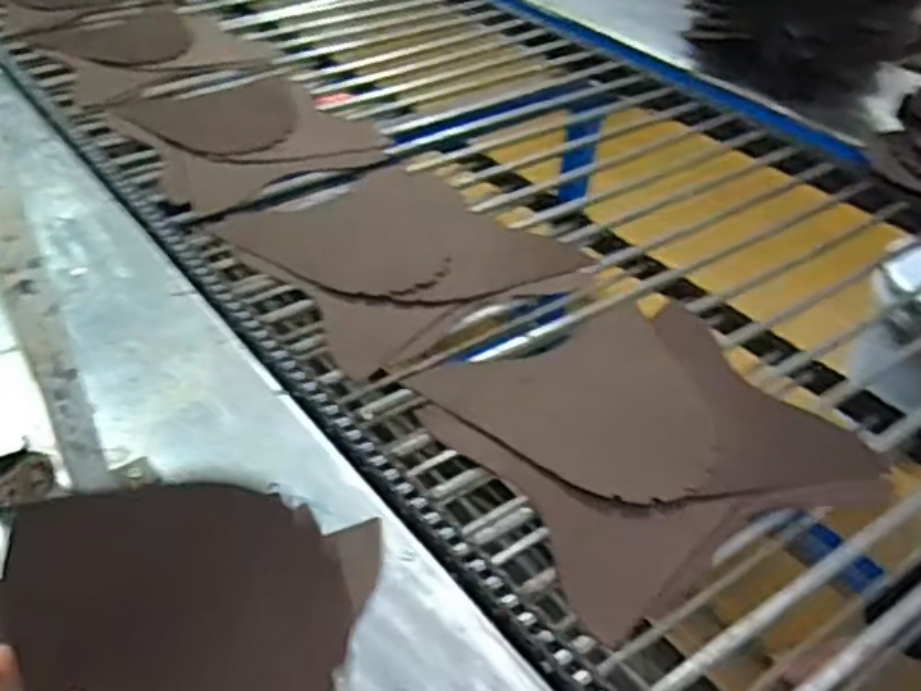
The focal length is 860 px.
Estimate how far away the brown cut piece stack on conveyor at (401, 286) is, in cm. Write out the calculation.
Endpoints: (214, 228), (589, 262)
True size: about 43.2 cm
Size in the image = sqrt((589 - 214)^2 + (262 - 228)^2) = 377 px
Depth = focal length * true size / size in the image = 860 * 43.2 / 377 = 98.5 cm
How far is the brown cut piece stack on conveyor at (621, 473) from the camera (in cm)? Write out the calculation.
Endpoints: (568, 602), (864, 441)
True size: about 30.2 cm
Size in the image = sqrt((864 - 568)^2 + (602 - 441)^2) = 337 px
Depth = focal length * true size / size in the image = 860 * 30.2 / 337 = 77.1 cm
